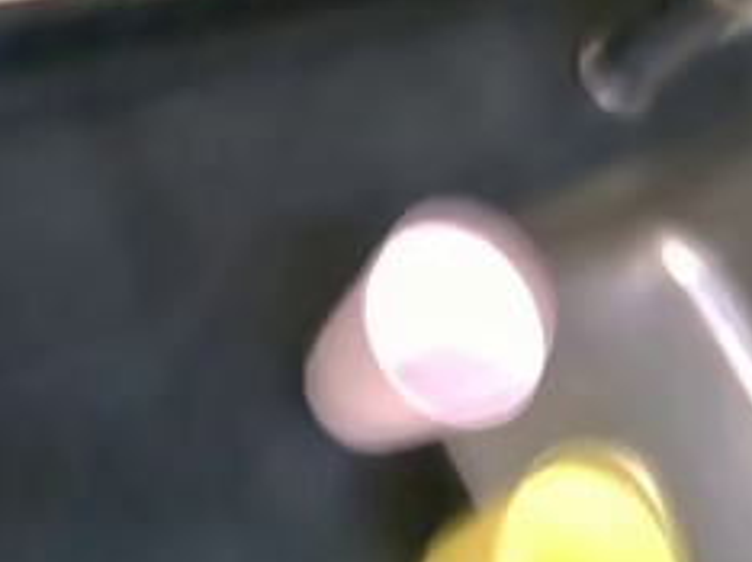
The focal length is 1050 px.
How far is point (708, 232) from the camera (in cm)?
61.3
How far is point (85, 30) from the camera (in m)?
0.479
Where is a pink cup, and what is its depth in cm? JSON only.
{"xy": [435, 342], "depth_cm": 40.2}
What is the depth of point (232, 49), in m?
0.532
